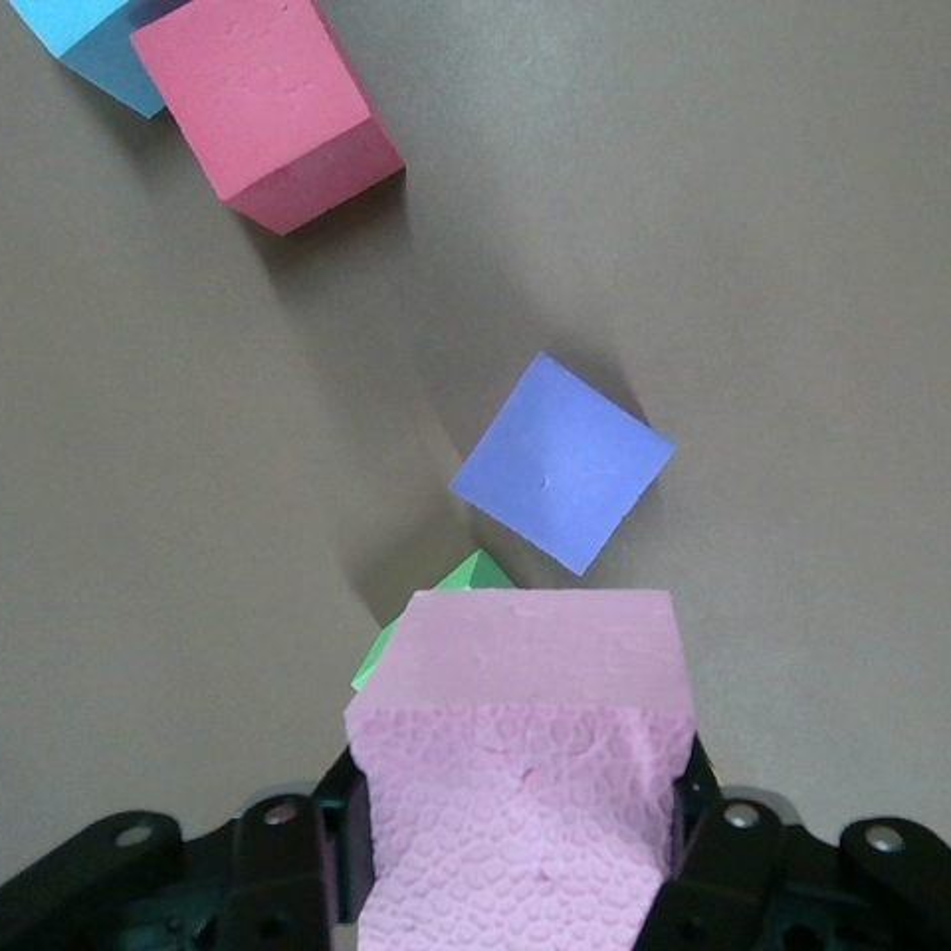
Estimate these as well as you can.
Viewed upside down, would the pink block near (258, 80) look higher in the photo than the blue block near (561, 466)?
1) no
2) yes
1
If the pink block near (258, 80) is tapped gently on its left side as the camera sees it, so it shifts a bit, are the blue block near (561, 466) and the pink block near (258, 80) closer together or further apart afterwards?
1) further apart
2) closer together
2
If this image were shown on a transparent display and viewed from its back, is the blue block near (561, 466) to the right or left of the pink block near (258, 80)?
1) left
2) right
1
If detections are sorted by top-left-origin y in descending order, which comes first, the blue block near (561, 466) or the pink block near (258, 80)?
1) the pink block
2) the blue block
2
